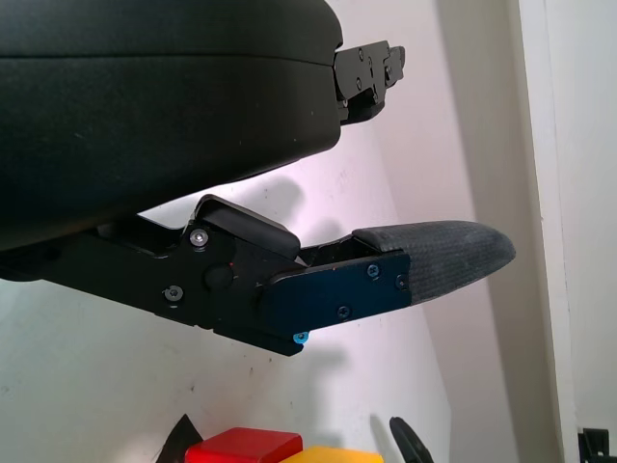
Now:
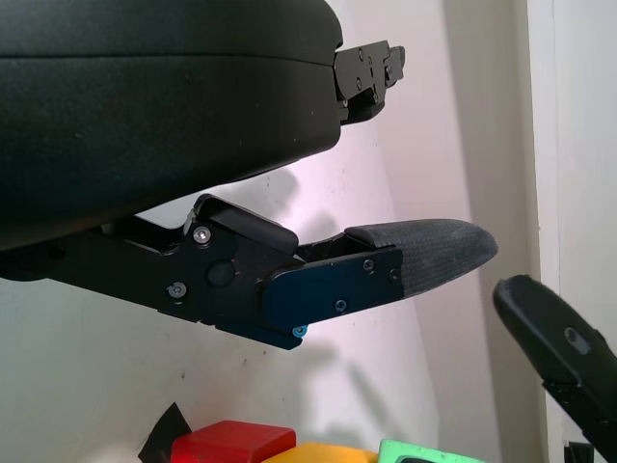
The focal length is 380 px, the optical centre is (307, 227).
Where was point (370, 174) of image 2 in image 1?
[371, 175]
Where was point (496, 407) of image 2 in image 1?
[511, 401]
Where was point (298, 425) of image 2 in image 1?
[311, 428]
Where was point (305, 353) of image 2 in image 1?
[312, 357]
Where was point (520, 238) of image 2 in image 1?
[524, 231]
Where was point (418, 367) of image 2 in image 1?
[430, 364]
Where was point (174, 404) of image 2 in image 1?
[184, 416]
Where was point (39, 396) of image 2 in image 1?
[55, 414]
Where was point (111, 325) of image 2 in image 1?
[120, 343]
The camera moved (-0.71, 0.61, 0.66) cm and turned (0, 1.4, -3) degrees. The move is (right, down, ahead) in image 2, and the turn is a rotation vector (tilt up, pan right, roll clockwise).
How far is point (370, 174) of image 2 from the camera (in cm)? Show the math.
Same point in image 1: (371, 175)
Lens distortion: small
Without the rotation = (371, 175) rotated by (0, -1.4, 3) degrees = (364, 178)
Parallax in x = 364 − 370 = -6 px, too small to triangulate
Depth ≈ 51.1 cm
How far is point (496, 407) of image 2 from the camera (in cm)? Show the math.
Same point in image 1: (511, 401)
Lens distortion: small
Without the rotation = (511, 401) rotated by (0, -1.4, 3) degrees = (490, 409)
Parallax in x = 490 − 496 = -6 px, too small to triangulate
Depth ≈ 67.0 cm
